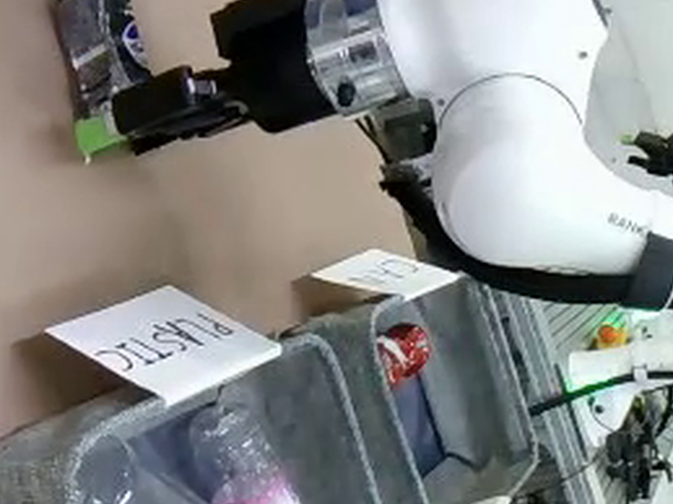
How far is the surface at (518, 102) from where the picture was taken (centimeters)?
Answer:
53.3 centimeters
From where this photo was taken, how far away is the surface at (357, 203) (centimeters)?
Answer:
101.2 centimeters
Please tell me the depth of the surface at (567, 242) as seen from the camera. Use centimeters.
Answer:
50.4 centimeters
